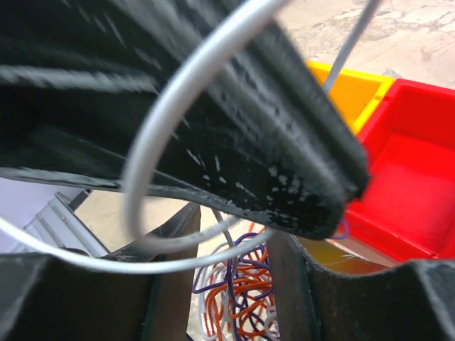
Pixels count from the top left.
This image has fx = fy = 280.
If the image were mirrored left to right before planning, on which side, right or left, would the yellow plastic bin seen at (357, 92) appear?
left
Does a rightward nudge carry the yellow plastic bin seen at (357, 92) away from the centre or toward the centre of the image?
away from the centre
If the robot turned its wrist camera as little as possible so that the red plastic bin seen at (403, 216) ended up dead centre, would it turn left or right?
right
